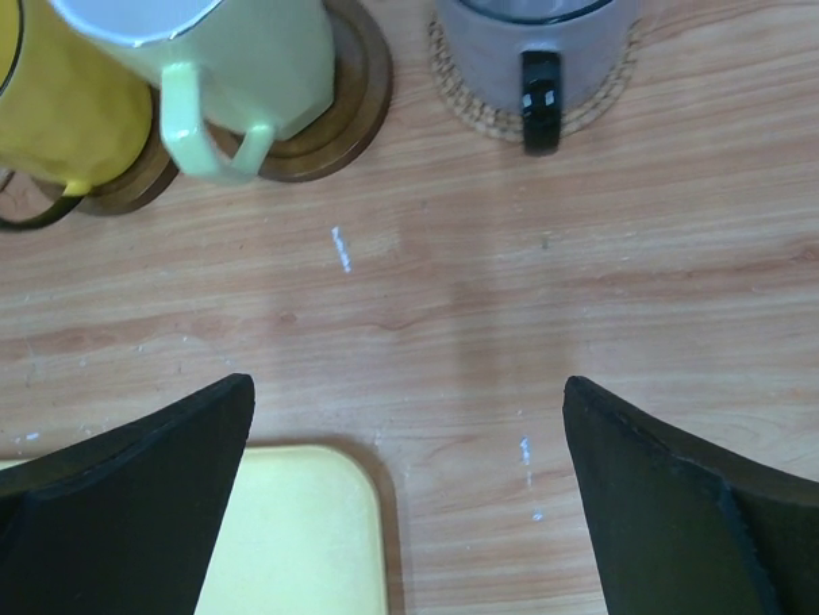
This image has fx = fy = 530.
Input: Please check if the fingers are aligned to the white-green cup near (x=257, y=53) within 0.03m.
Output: no
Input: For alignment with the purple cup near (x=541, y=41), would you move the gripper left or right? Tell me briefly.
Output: My answer: right.
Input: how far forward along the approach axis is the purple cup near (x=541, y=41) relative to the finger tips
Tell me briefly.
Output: Estimated 0.115m.
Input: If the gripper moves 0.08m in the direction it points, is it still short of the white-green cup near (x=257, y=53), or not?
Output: yes
